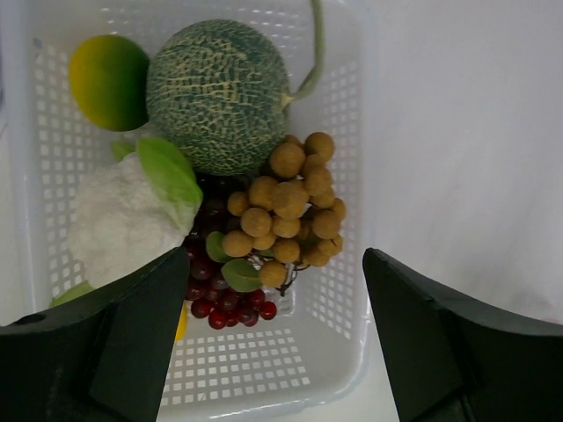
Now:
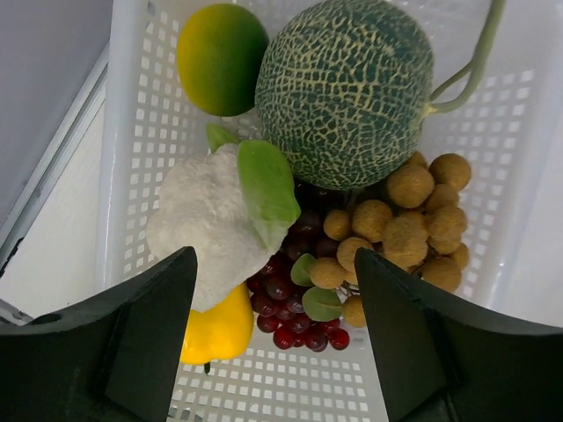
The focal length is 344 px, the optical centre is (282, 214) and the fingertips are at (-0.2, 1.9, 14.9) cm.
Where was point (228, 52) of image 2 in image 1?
[116, 74]
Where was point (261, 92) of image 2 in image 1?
[150, 102]
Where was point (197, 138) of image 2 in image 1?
[103, 155]
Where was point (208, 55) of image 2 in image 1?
[98, 79]
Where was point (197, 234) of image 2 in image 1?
[116, 225]
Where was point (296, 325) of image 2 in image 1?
[226, 304]
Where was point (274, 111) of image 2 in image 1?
[164, 114]
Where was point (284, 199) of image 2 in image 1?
[184, 182]
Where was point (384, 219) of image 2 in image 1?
[271, 188]
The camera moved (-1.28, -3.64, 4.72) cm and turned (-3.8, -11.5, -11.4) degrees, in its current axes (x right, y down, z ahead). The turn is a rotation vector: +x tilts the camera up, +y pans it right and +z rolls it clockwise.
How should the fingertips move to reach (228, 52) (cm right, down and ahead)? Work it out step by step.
Same point in image 1: (116, 74)
Lens distortion: small
Corrected for the turn = (116, 74) rotated by (3.8, 11.5, 11.4) degrees = (222, 34)
Parallax in y = 34 - 52 = -18 px
Pixels from centre = 34 - 214 = -180 px
Depth = (focal length × move down - pixels from centre × move ahead) / parallax = (344 × (-3.64) - (-180) × 4.72) / (-18) = (-1252.16 - (-849.6)) / (-18) = -402.56 / (-18) = 22.4 cm
Right of the camera = (x - centre x) × depth / focal length = (228 - 282) × 22.4 / 344 = -3.5 cm
Down from the camera = (y - centre y) × depth / focal length = (52 - 214) × 22.4 / 344 = -10.5 cm
Offset = (right, down, depth) - fingertips = (-3.5, -10.5, 22.4) - (-0.2, 1.9, 14.9) = (-3.3, -12.4, 7.5) cm
Between the fingers? no
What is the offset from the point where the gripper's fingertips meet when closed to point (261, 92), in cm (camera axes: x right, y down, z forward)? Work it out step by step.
Same point in image 1: (150, 102)
Lens distortion: small
Corrected for the turn = (150, 102) rotated by (3.8, 11.5, 11.4) degrees = (248, 65)
Parallax in y = 65 - 92 = -27 px
Pixels from centre = 65 - 214 = -149 px
Depth = (focal length × move down - pixels from centre × move ahead) / parallax = (344 × (-3.64) - (-149) × 4.72) / (-27) = (-1252.16 - (-703.28)) / (-27) = -548.88 / (-27) = 20.3 cm
Right of the camera = (x - centre x) × depth / focal length = (261 - 282) × 20.3 / 344 = -1.2 cm
Down from the camera = (y - centre y) × depth / focal length = (92 - 214) × 20.3 / 344 = -7.2 cm
Offset = (right, down, depth) - fingertips = (-1.2, -7.2, 20.3) - (-0.2, 1.9, 14.9) = (-1.0, -9.1, 5.4) cm
Between the fingers? no
